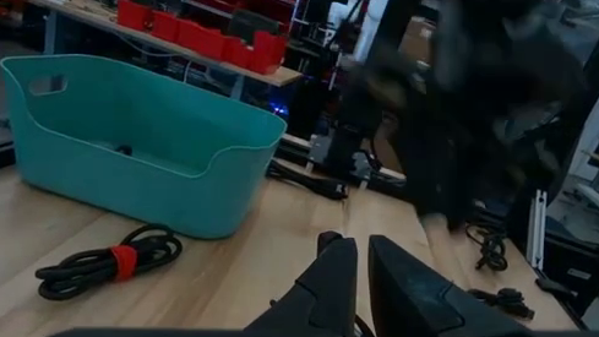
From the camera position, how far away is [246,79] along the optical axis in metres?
2.106

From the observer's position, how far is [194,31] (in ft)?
6.926

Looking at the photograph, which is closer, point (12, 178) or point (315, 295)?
point (315, 295)

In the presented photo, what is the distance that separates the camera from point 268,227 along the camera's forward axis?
49.9 centimetres

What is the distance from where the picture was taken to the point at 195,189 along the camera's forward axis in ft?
1.294

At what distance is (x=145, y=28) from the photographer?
228.0 cm

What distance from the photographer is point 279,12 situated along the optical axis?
3445 mm

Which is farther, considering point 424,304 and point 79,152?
point 79,152

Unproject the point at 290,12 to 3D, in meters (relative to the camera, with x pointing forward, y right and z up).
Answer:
(3.404, -0.063, 1.301)

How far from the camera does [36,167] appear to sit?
1.332 feet

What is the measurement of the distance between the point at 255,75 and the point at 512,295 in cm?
173.2

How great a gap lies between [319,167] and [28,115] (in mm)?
471

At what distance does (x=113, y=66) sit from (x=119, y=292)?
32.2cm

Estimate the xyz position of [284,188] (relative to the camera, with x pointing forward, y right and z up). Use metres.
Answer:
(0.636, -0.022, -0.032)

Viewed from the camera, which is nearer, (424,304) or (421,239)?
(424,304)

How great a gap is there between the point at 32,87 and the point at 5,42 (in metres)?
4.577

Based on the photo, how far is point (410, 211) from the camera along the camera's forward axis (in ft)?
2.348
